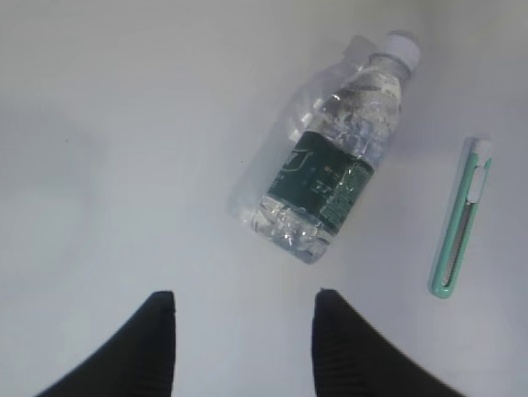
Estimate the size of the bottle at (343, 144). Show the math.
Actual span ≈ 18.6 cm
Edge pixels: (280, 246), (411, 38)
Span in the image = √((411 - 280)² + (246 - 38)²) = 246 px
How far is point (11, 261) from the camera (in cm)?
36.8
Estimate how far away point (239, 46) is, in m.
0.373
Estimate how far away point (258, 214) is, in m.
0.332
